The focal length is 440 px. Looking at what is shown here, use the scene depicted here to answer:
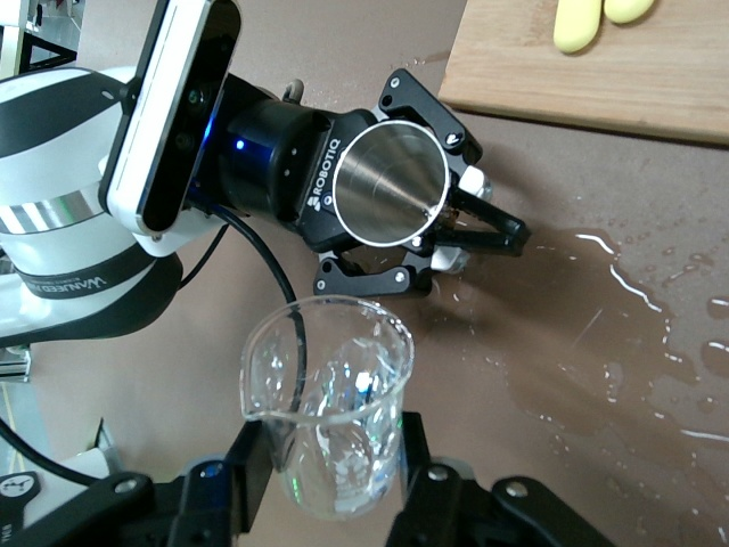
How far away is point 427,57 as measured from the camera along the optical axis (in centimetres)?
31.7

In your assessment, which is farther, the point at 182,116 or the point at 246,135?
the point at 246,135

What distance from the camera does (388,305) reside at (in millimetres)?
326

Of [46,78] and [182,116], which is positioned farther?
[46,78]

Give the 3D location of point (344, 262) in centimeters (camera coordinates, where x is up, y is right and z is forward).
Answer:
(0.7, -1.2, 23.0)

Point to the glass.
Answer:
(328, 405)

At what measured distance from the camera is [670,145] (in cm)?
21.2

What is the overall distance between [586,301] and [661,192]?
6.4cm

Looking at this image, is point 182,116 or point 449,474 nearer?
point 449,474

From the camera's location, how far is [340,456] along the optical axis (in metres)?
0.141

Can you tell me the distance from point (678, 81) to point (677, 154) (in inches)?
1.31

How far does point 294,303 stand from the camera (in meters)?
0.163

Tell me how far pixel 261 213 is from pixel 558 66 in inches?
6.93

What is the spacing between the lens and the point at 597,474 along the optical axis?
22.6 cm

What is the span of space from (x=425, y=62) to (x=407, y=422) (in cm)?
26.8

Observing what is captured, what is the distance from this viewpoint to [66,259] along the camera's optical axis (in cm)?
23.1

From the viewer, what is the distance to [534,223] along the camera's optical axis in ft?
0.841

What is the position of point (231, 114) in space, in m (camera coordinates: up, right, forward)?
(0.078, -0.066, 0.213)
